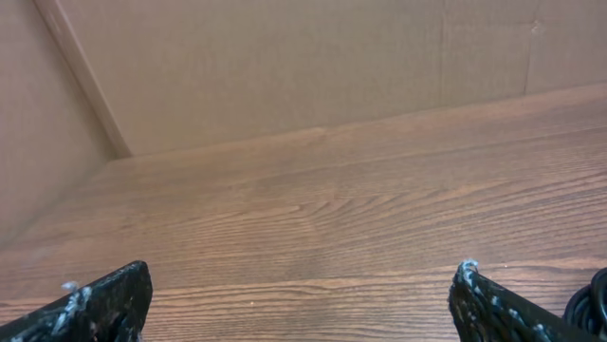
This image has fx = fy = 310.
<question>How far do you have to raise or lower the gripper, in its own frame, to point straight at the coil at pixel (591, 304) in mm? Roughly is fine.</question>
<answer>103 down</answer>
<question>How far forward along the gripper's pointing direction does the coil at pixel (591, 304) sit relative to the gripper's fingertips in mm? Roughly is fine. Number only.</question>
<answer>79</answer>
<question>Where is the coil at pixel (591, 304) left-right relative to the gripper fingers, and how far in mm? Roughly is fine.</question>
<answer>199 right</answer>
